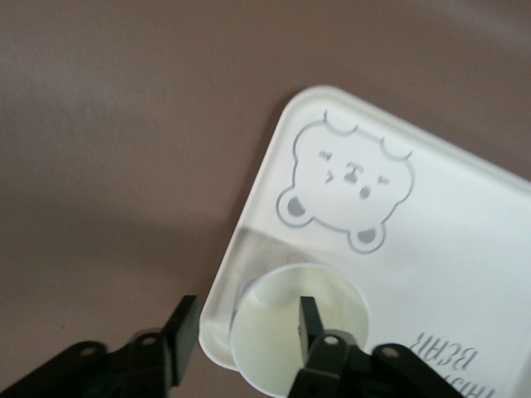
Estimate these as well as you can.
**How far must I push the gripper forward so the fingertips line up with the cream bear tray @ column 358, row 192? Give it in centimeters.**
9.0 cm.

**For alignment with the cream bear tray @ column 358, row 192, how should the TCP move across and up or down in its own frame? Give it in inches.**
Right: 3.2 in; up: 2.5 in.

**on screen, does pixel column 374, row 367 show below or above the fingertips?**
Below.

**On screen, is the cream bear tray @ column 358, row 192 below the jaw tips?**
No.

